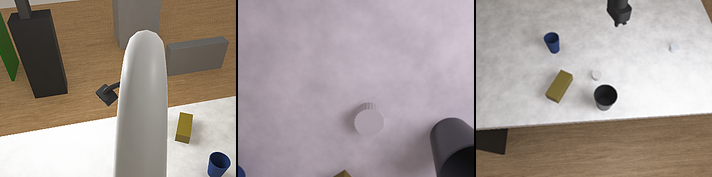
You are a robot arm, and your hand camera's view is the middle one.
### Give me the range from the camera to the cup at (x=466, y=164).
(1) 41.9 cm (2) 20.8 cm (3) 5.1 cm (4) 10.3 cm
(1)

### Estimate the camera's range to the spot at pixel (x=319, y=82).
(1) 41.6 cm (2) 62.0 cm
(1)

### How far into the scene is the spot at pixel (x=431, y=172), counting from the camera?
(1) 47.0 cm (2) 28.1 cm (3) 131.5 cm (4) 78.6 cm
(1)

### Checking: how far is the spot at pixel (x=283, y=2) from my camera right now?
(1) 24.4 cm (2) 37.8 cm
(2)

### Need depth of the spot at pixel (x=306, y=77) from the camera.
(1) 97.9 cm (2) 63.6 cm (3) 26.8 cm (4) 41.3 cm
(4)

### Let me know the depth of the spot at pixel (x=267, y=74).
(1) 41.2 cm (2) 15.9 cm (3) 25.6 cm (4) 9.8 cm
(1)

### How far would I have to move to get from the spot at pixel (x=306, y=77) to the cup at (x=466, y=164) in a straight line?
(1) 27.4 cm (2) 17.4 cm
(1)

